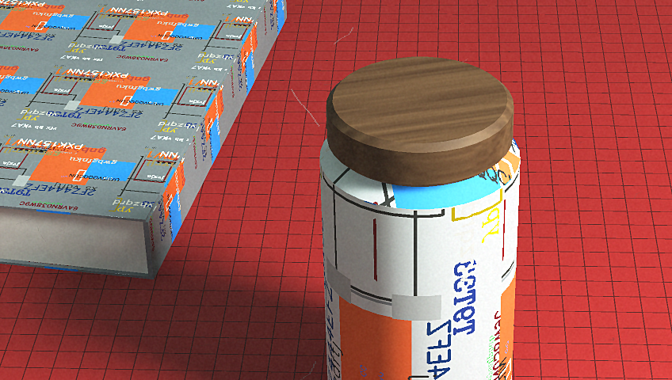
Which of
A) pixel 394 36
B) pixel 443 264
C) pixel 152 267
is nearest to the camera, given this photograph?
pixel 443 264

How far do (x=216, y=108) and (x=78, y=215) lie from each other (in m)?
0.097

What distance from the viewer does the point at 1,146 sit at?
0.676m

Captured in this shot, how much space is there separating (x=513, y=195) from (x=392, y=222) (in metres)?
0.041

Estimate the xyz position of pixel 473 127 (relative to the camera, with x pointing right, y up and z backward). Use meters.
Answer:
(0.040, 0.018, -0.502)

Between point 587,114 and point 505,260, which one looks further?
point 587,114

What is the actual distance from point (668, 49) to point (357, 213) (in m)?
0.319

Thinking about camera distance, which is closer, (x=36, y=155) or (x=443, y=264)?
(x=443, y=264)

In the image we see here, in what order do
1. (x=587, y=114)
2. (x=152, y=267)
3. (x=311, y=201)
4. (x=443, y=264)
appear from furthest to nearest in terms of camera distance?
(x=587, y=114) → (x=311, y=201) → (x=152, y=267) → (x=443, y=264)

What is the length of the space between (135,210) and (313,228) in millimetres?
75

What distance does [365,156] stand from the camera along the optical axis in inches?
19.75

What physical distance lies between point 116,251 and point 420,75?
167 mm

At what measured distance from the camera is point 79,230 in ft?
2.102

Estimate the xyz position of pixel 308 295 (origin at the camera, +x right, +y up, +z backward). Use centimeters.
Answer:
(-1.0, -3.9, -63.2)

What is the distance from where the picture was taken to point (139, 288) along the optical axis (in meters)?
0.639

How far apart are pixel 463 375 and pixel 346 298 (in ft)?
0.148

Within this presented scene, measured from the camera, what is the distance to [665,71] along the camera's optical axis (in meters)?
0.769

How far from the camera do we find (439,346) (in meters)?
0.530

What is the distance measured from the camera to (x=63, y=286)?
0.641 meters

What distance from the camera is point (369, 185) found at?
50.8 cm

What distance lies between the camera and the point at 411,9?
0.827 meters

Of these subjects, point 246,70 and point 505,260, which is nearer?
point 505,260

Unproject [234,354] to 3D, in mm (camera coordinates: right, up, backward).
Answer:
(-36, -58, -604)
